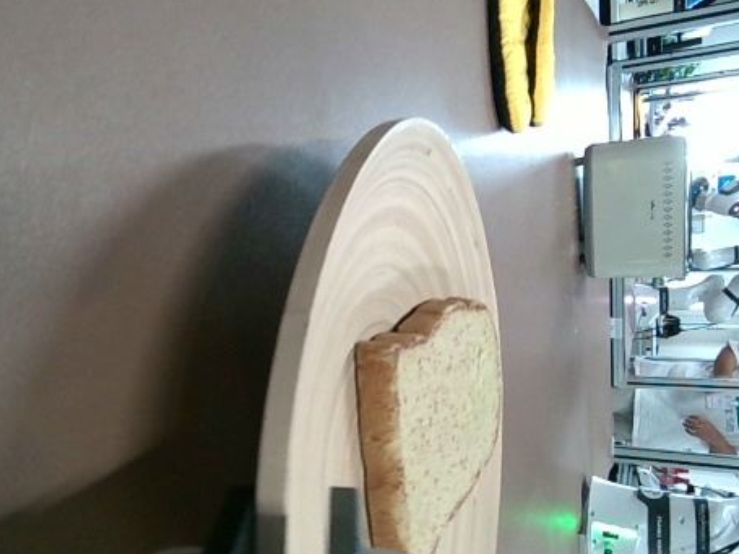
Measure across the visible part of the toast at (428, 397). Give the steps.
Physical size ≈ 11.3 cm
Edges: (422, 303), (438, 541)
Size in the image = √((438 − 422)² + (541 − 303)²) = 239 px
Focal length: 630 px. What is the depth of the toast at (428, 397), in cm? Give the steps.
Distance from the camera = focal length × physical size / size in the image = 630 × 11.3 / 239 = 29.8 cm
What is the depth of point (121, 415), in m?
0.177
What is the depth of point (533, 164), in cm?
74.7
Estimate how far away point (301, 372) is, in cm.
15.8
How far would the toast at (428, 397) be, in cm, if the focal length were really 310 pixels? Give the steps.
Distance from the camera = focal length × physical size / size in the image = 310 × 11.3 / 239 = 14.7 cm
